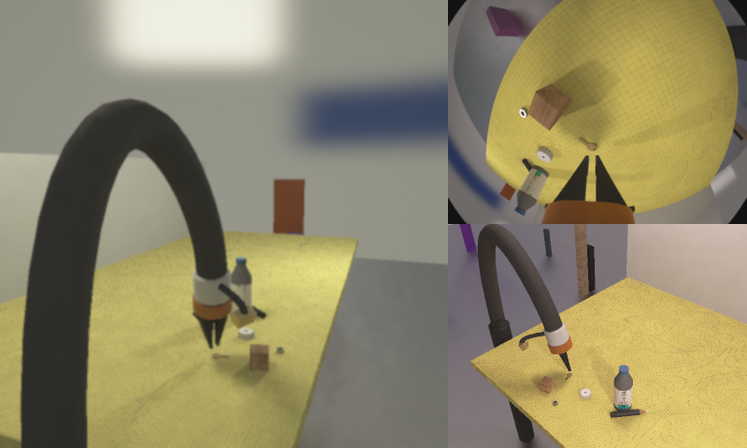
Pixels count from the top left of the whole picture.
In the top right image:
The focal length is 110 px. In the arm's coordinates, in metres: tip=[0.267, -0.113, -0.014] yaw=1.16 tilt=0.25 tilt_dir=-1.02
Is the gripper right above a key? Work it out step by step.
Key: pixel (589, 145)
Spot straight below the gripper: (594, 147)
Gap right in the picture ≈ -0.009 m
Gap up in the picture ≈ 0.007 m
Picture right, in the arm's axes = (cos(yaw), sin(yaw)) = (cos(1.16), sin(1.16)) = (0.399, 0.917)
Picture up, in the arm's axes = (-sin(yaw), cos(yaw)) = (-0.917, 0.399)
Move = gap right × picture right + gap up × picture up = -0.009 × (0.399, 0.917) + 0.007 × (-0.917, 0.399) = (-0.010, -0.005) m
Target = tip + move = (0.267, -0.113) + (-0.010, -0.005) = (0.257, -0.118) m
Distance to move = √((-0.010)² + (-0.005)²) = 0.011 m
Lined up (within 0.02 m)? 0.011 < 0.02, so yes
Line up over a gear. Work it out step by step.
Gear: pixel (545, 153)
Spot straight below the gripper: (594, 147)
Gap right in the picture ≈ -0.102 m
Gap up in the picture ≈ -0.024 m
Picture right, in the arm's axes = (cos(yaw), sin(yaw)) = (cos(1.16), sin(1.16)) = (0.399, 0.917)
Picture up, in the arm's axes = (-sin(yaw), cos(yaw)) = (-0.917, 0.399)
Move = gap right × picture right + gap up × picture up = -0.102 × (0.399, 0.917) + (-0.024) × (-0.917, 0.399) = (-0.019, -0.103) m
Target = tip + move = (0.267, -0.113) + (-0.019, -0.103) = (0.248, -0.216) m
Distance to move = √((-0.019)² + (-0.103)²) = 0.105 m
Lined up before moving (within 0.02 m)? 0.105 ≥ 0.02, so no
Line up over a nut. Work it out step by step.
Nut: pixel (525, 111)
Spot straight below the gripper: (594, 147)
Gap right in the picture ≈ -0.122 m
Gap up in the picture ≈ 0.070 m
Picture right, in the arm's axes = (cos(yaw), sin(yaw)) = (cos(1.16), sin(1.16)) = (0.399, 0.917)
Picture up, in the arm's axes = (-sin(yaw), cos(yaw)) = (-0.917, 0.399)
Move = gap right × picture right + gap up × picture up = -0.122 × (0.399, 0.917) + 0.070 × (-0.917, 0.399) = (-0.113, -0.084) m
Target = tip + move = (0.267, -0.113) + (-0.113, -0.084) = (0.154, -0.197) m
Distance to move = √((-0.113)² + (-0.084)²) = 0.141 m
Lined up before moving (within 0.02 m)? 0.141 ≥ 0.02, so no
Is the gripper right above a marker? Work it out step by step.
Marker: pixel (527, 164)
Spot straight below the gripper: (594, 147)
Gap right in the picture ≈ -0.212 m
Gap up in the picture ≈ -0.113 m
Picture right, in the arm's axes = (cos(yaw), sin(yaw)) = (cos(1.16), sin(1.16)) = (0.399, 0.917)
Picture up, in the arm's axes = (-sin(yaw), cos(yaw)) = (-0.917, 0.399)
Move = gap right × picture right + gap up × picture up = -0.212 × (0.399, 0.917) + (-0.113) × (-0.917, 0.399) = (0.019, -0.239) m
Target = tip + move = (0.267, -0.113) + (0.019, -0.239) = (0.286, -0.352) m
Distance to move = √(0.019² + (-0.239)²) = 0.240 m
Lined up (within 0.02 m)? 0.240 ≥ 0.02, so no
